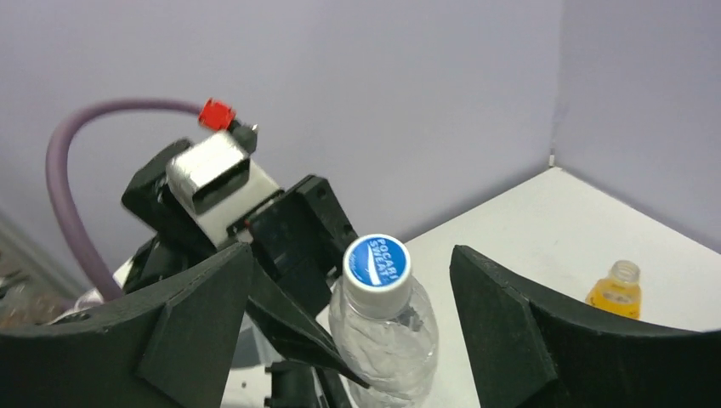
Work out how far left or right the cap at x=377, y=258 is from the claw.
-> Right: 1.1 cm
